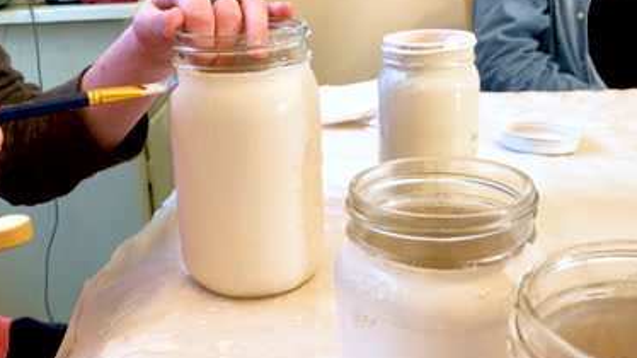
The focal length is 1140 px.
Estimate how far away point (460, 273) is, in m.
0.567
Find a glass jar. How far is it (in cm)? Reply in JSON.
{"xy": [247, 161], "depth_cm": 71.8}
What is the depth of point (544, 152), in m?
0.987
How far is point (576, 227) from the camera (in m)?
0.833
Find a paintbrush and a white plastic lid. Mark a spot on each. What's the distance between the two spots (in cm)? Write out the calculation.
Paintbrush: at (84, 99), depth ≈ 73.5 cm
White plastic lid: at (542, 138), depth ≈ 98.5 cm
Difference in the image plane ≈ 35.5 cm
Depth difference = 98.5 - 73.5 = 25.0 cm
Distance = √(difference in the image plane² + depth difference²) = √(35.5² + 25.0²) = 43.4 cm
